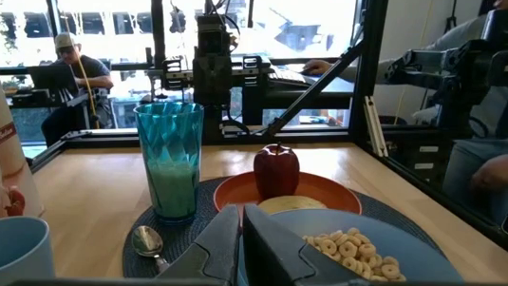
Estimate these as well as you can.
How much jaw opening does the close red apple at column 275, row 162 require? Around 6.4cm across.
Next, the distance between the close red apple at column 275, row 162 and the spoon at column 146, row 240. Best guess: 20.5cm.
Along the viewing direction, how far away is the spoon? About 37.3cm.
